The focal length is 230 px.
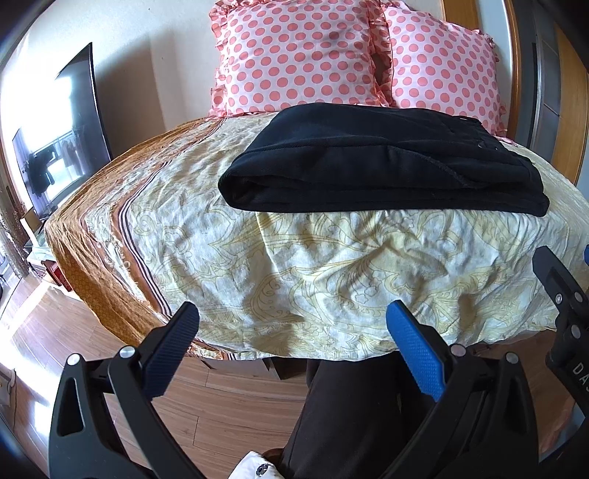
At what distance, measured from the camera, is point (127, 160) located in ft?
1.20

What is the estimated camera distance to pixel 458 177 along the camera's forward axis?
0.382 feet

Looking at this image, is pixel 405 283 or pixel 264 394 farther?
pixel 264 394

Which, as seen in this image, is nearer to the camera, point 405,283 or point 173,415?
point 405,283

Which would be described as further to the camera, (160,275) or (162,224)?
(160,275)

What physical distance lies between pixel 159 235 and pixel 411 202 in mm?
208

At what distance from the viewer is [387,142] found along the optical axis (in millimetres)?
133

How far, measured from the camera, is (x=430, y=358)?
6.4cm

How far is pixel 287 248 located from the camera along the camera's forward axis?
0.17 metres

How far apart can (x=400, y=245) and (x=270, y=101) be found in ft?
1.73

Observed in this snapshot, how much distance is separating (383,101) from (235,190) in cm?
53.4

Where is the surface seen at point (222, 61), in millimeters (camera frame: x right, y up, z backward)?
(-223, 561, -518)

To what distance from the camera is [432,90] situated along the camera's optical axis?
0.41m

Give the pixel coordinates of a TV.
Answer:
(66, 129)

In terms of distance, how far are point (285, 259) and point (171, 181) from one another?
0.487ft

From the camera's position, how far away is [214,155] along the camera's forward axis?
26.2 cm

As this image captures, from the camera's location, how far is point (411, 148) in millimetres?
131

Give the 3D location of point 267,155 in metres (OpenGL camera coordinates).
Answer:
(-0.017, 0.053, -0.136)
